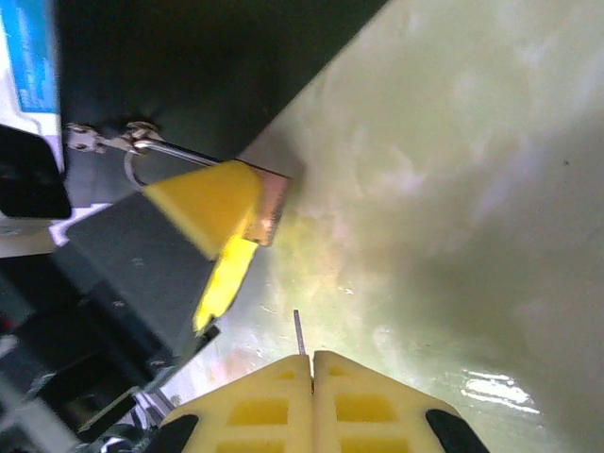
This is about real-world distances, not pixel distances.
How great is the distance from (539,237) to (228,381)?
0.753ft

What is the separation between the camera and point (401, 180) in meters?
0.110

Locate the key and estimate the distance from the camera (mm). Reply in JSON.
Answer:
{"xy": [297, 331], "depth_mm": 162}

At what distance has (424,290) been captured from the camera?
0.350ft

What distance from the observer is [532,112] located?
0.256 ft

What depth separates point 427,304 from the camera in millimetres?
106

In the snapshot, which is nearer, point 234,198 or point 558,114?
point 558,114

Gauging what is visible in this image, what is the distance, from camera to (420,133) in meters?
0.103

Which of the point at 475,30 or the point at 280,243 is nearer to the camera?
the point at 475,30

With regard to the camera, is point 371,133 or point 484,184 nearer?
point 484,184

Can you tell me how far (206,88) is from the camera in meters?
0.134

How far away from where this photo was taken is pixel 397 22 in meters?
0.106

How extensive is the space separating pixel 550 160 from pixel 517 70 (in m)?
0.022

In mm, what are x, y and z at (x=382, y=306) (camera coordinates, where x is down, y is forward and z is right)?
(26, 122, 26)

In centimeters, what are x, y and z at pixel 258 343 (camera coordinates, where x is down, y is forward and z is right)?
(6.5, 20.7, -2.6)

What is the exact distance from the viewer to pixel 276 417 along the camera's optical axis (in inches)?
2.85

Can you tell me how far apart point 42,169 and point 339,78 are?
0.138m
